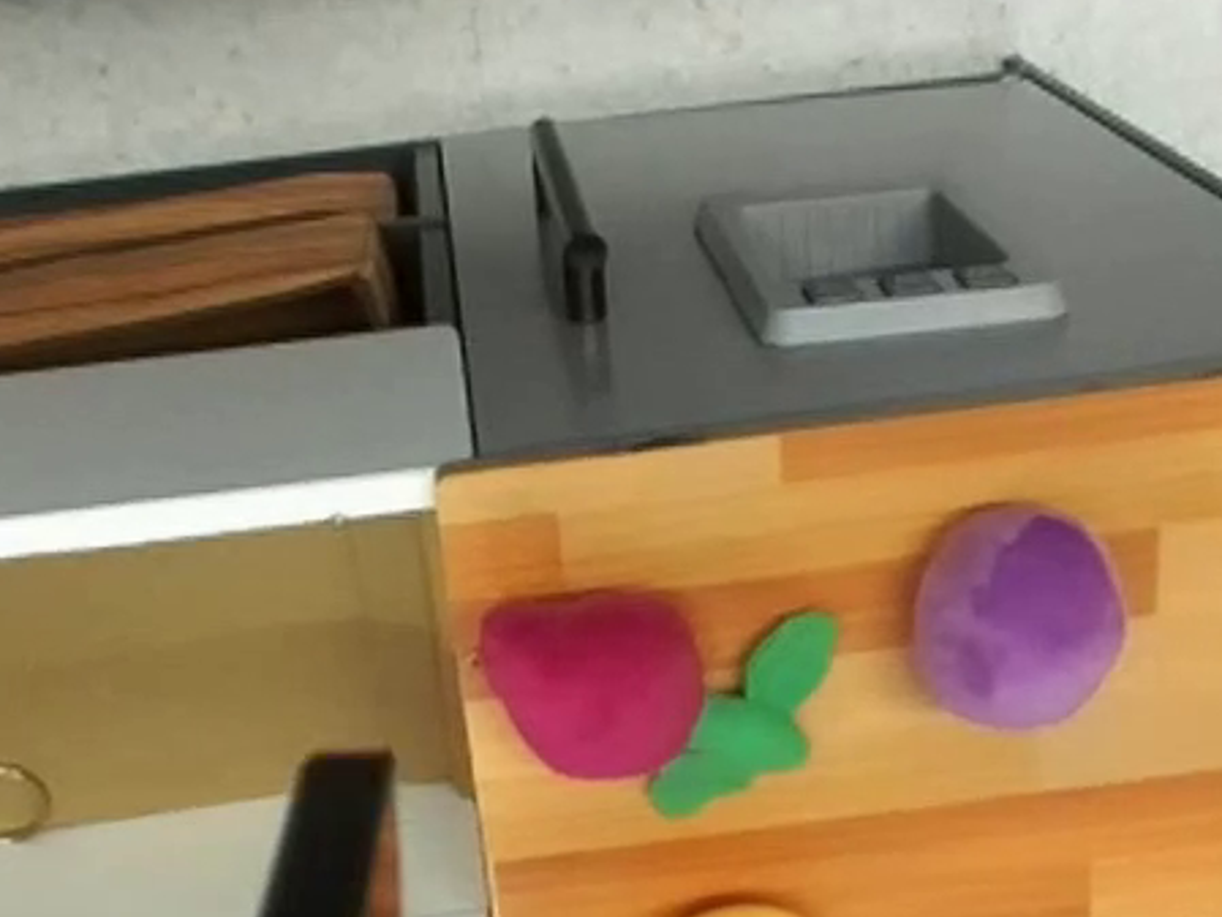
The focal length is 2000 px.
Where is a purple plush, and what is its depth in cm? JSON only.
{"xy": [1016, 597], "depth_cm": 60.4}
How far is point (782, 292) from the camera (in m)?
0.74
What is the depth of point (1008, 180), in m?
0.91
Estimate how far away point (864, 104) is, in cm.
109.4
